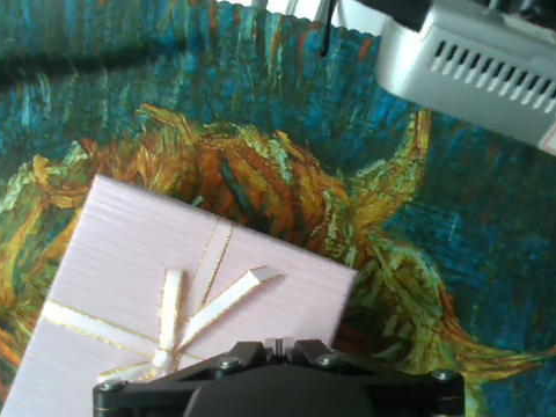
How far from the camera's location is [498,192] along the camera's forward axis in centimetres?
31.4

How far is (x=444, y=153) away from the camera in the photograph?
315 mm

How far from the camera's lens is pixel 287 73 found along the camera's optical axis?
0.32 meters

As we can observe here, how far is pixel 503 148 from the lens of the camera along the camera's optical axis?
1.016ft

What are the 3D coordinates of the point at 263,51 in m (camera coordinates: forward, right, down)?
(0.319, -0.009, -0.096)

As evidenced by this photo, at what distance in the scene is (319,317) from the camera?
273 millimetres

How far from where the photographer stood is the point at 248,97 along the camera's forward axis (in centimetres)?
32.9

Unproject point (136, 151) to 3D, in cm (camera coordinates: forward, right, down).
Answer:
(34.5, -9.3, -3.8)

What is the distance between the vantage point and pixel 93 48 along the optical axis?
31.7cm

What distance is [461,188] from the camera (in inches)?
12.48

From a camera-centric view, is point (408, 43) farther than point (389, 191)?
No

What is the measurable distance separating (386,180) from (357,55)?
0.255ft

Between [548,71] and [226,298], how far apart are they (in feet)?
0.62

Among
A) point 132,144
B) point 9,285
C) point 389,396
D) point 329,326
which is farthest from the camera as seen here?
point 9,285

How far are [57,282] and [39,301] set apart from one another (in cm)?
10.4

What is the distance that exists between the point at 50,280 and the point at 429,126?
0.890ft

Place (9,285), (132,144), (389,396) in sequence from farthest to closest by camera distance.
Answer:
(9,285), (132,144), (389,396)

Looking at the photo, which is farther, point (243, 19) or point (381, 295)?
point (381, 295)

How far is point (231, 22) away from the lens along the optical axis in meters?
0.31

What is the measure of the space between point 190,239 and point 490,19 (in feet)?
0.63

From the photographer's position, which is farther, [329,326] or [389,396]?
[329,326]

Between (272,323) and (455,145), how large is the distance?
0.15 metres

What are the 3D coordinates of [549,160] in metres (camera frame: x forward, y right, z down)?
(0.306, 0.160, -0.028)
